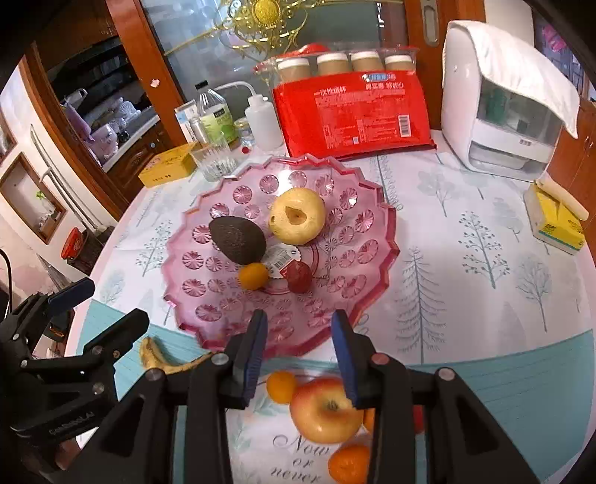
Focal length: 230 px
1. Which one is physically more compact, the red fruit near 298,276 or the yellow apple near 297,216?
red fruit
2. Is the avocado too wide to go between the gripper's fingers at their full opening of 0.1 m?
No
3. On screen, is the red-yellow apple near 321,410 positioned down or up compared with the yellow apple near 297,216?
down
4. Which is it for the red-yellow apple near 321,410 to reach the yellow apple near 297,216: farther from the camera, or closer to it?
farther
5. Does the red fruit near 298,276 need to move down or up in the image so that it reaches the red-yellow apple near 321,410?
down
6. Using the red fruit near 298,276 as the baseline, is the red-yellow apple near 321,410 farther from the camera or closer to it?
closer
